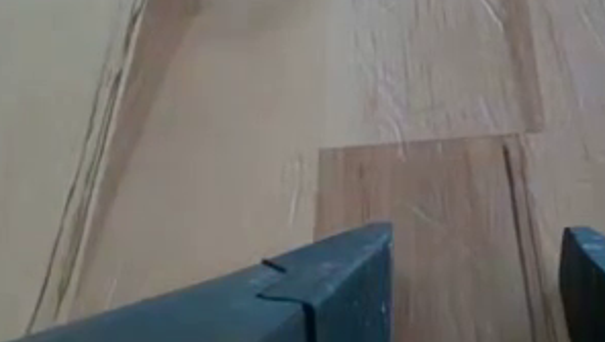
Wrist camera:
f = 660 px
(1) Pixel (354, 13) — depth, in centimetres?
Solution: I'd estimate 14.9 cm.
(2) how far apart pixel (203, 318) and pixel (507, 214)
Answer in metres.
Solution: It's about 0.071 m.
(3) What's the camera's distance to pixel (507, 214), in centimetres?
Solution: Depth: 11.8 cm.
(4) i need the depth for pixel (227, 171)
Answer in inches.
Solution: Close to 5.4 in.
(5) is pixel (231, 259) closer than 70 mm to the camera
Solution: no
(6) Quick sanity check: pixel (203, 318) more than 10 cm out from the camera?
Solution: no
